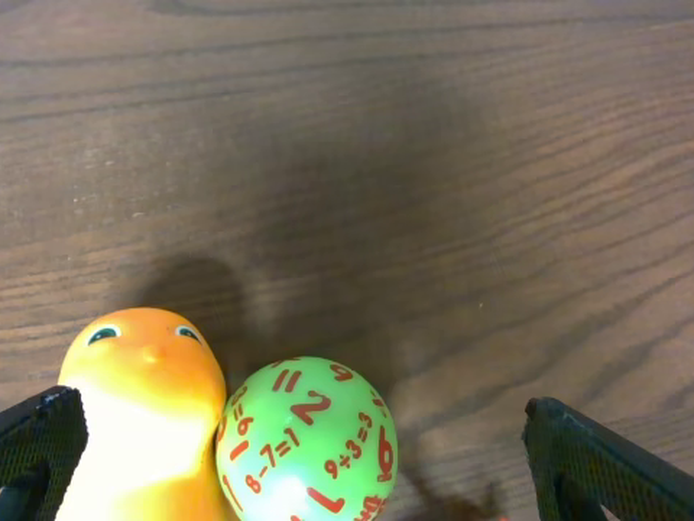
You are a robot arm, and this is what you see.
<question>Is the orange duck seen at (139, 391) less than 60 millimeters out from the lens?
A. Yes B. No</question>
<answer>B. No</answer>
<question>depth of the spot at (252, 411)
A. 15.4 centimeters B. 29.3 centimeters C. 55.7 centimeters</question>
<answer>A. 15.4 centimeters</answer>
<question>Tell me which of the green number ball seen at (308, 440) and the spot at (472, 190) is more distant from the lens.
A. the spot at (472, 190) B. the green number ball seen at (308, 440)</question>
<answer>A. the spot at (472, 190)</answer>
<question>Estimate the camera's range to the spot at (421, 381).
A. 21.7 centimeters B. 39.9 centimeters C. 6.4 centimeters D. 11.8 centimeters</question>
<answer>A. 21.7 centimeters</answer>
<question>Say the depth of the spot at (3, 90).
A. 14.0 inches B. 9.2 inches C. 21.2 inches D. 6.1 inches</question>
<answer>B. 9.2 inches</answer>
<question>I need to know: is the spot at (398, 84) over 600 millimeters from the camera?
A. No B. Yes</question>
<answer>A. No</answer>
